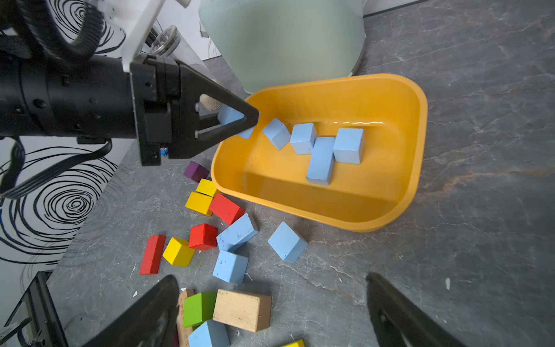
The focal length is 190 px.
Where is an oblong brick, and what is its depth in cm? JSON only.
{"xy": [321, 160], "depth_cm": 25.5}
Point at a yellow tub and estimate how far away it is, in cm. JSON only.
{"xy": [390, 99], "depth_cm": 22.1}
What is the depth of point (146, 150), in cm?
13.6
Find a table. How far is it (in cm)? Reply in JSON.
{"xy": [449, 240], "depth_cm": 18.0}
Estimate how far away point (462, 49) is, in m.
0.249
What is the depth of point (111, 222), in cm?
47.5
